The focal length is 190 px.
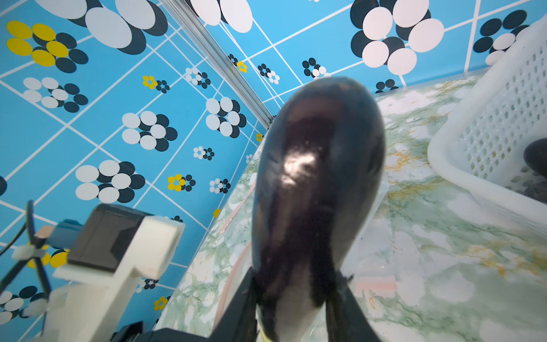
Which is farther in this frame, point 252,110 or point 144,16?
point 252,110

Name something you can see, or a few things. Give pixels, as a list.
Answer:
- dark purple eggplant (320,165)

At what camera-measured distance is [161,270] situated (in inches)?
4.33

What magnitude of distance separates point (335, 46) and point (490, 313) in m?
0.479

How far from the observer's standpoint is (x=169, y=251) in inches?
4.41

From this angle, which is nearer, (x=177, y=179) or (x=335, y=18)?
(x=335, y=18)

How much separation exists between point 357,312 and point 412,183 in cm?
28.9

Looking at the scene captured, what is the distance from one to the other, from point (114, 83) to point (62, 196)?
248mm

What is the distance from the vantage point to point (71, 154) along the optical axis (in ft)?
1.298

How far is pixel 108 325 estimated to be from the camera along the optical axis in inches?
4.02

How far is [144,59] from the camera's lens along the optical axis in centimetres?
47.9

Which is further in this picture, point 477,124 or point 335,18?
point 335,18

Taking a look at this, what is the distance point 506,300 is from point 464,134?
156 mm

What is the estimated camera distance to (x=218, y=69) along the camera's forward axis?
24.07 inches

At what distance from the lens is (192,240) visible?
1.834ft

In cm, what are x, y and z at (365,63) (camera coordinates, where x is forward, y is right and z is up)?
(44.2, 18.8, 22.5)

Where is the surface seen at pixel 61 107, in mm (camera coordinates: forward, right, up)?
(384, -451, 112)

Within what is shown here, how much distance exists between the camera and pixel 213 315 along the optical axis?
14.18 inches
